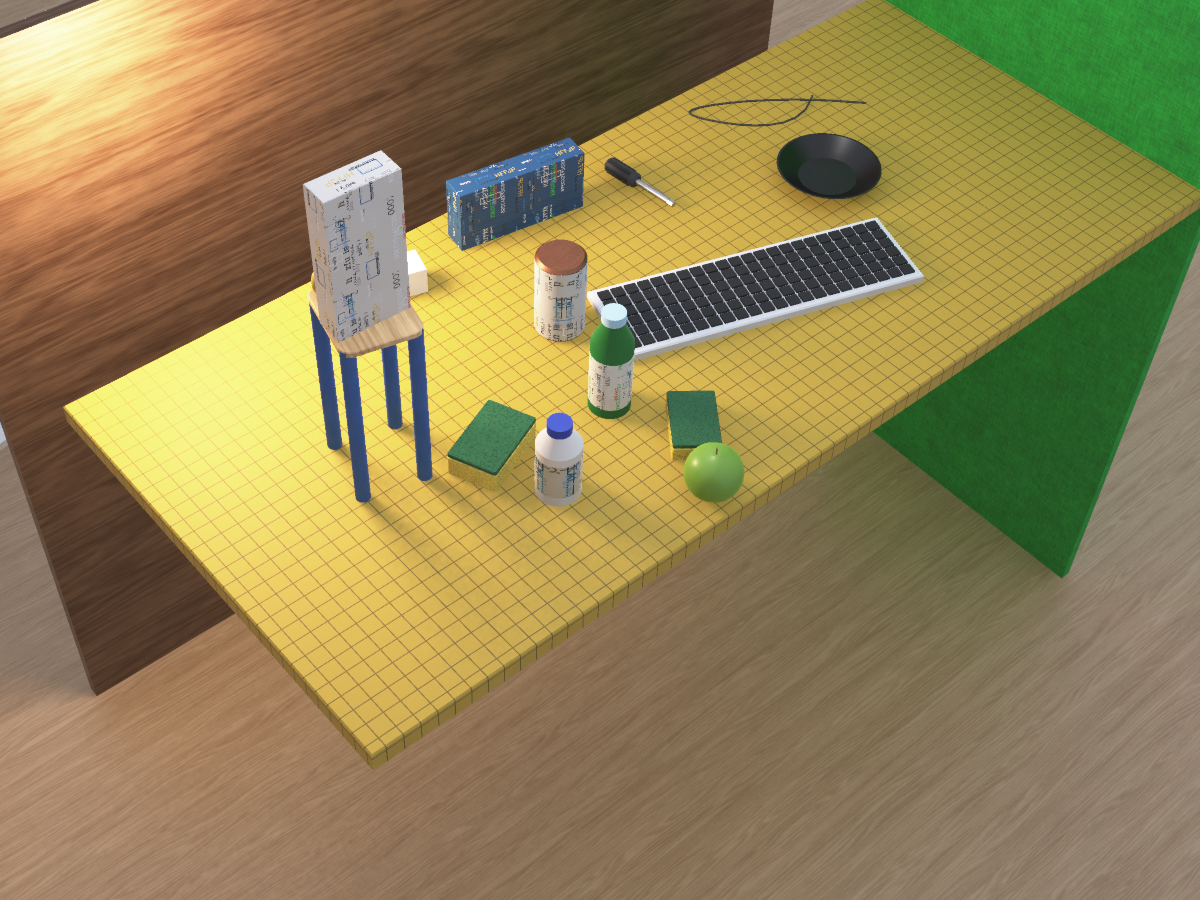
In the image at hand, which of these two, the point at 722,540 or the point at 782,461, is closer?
the point at 782,461

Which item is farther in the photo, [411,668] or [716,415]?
[716,415]

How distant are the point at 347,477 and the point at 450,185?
45.2 centimetres

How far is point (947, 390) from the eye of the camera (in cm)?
304.3

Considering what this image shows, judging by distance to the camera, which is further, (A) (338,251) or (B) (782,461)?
(B) (782,461)

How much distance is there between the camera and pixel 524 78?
2.611 metres

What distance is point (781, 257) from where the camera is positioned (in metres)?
2.242

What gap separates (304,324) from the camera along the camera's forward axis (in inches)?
84.60

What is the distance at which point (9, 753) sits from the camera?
2.730 metres

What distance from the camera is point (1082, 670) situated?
114.71 inches

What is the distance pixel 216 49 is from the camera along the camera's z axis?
7.128ft

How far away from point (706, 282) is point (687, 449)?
303 mm

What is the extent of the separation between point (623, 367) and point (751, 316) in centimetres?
25.2

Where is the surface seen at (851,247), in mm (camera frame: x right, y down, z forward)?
(340, -274, 2261)

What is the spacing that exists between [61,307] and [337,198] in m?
0.769

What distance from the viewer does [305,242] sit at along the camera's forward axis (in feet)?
8.196

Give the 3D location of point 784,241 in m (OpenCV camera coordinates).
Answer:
(0.250, -0.283, 2.269)
